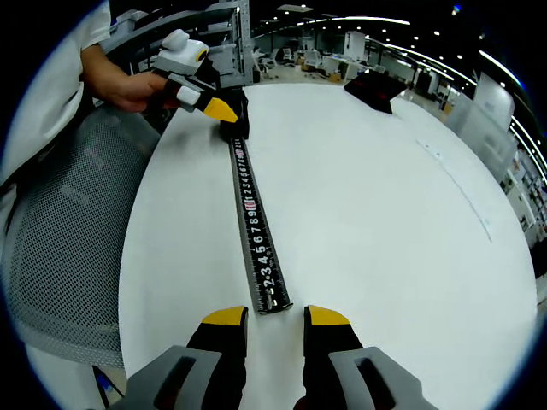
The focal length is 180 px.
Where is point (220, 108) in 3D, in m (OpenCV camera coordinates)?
(-0.079, -0.155, 0.219)

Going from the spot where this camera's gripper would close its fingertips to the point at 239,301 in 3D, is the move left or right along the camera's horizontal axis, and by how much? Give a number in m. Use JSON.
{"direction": "left", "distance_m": 0.033}

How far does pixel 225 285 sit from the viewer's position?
0.455 feet

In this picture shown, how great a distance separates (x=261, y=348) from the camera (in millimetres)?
110

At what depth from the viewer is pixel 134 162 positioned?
0.822 feet

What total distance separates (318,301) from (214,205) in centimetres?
14.1

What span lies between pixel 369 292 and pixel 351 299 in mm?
18

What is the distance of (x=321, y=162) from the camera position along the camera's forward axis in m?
0.232

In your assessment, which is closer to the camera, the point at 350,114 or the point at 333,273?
the point at 333,273

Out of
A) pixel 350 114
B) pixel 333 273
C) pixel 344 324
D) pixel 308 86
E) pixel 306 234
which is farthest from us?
pixel 308 86

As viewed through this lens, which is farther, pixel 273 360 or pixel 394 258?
pixel 394 258

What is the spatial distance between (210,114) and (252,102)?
9.55 inches

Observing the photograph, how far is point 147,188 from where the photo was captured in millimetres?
218

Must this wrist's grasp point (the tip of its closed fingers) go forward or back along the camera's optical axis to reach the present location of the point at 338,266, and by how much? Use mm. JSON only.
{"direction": "forward", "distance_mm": 21}

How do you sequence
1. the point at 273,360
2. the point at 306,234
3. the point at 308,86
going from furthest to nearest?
the point at 308,86
the point at 306,234
the point at 273,360

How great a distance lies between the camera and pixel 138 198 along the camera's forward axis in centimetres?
20.6

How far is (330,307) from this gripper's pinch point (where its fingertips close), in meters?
0.041

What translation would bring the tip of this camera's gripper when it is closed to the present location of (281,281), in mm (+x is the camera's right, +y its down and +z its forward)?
(0, -11, 10)

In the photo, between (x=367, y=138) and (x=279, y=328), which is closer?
(x=279, y=328)

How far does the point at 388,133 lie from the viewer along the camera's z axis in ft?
1.001

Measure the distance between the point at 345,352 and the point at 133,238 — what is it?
22.5cm

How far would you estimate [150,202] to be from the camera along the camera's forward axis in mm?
197

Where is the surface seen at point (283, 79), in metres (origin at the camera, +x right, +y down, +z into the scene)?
(0.149, -2.768, 2.904)

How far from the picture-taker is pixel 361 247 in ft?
0.510

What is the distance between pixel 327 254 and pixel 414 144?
0.340 metres

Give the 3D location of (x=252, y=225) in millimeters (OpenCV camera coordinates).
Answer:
(-22, 9, 168)

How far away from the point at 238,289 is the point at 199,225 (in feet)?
0.254
